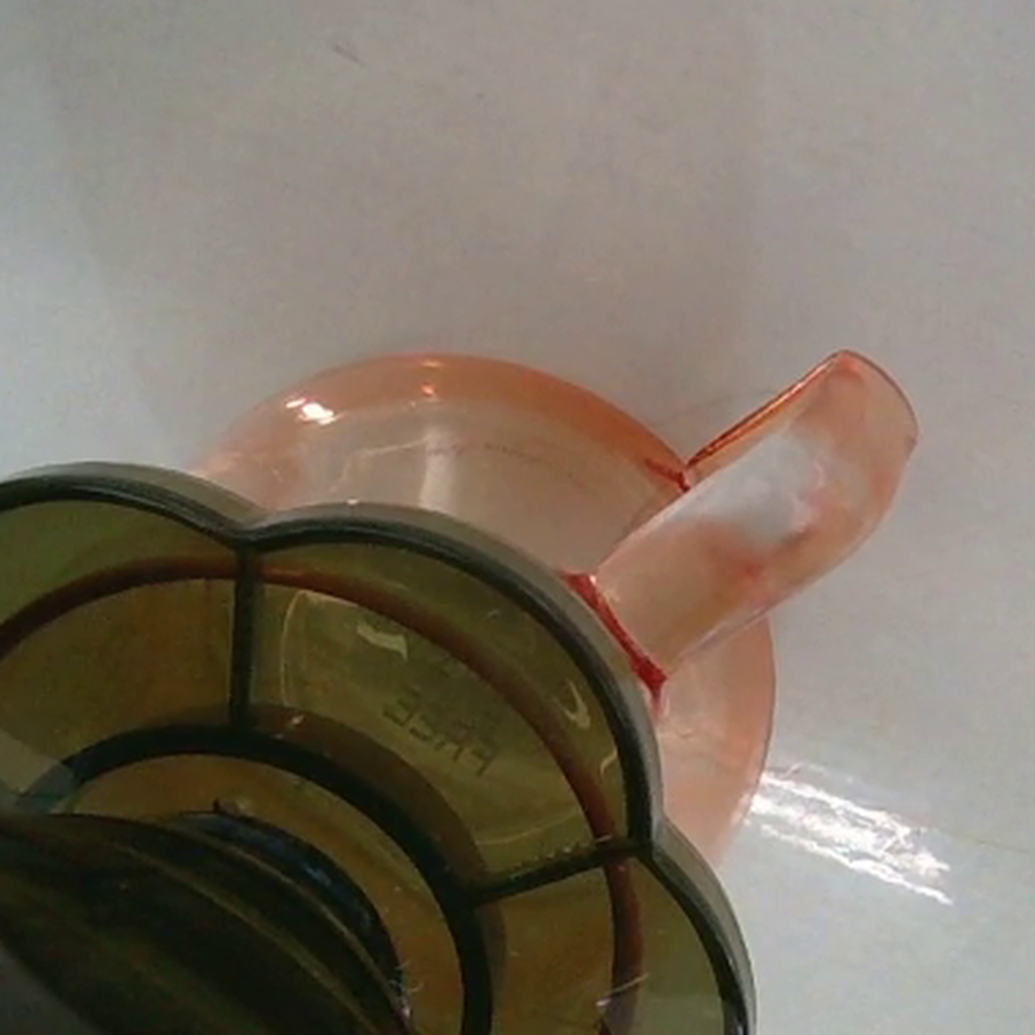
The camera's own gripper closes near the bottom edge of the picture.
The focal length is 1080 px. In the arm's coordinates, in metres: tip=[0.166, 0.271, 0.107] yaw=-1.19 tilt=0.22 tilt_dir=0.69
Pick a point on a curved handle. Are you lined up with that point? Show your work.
Curved handle: at (796, 484)
Spot straight below the gripper: (665, 971)
Error right in the picture ≈ 0.011 m
Error up in the picture ≈ 0.042 m
Picture right, in the arm's axes = (cos(yaw), sin(yaw)) = (cos(-1.19), sin(-1.19)) = (0.372, -0.928)
Picture up, in the arm's axes = (-sin(yaw), cos(yaw)) = (0.928, 0.372)
Move = error right × picture right + error up × picture up = 0.011 × (0.372, -0.928) + 0.042 × (0.928, 0.372) = (0.043, 0.005) m
Goal = tip + move = (0.166, 0.271) + (0.043, 0.005) = (0.209, 0.276) m
Distance to move = √(0.043² + 0.005²) = 0.043 m
Lined up (within 0.02 m)? 0.043 ≥ 0.02, so no
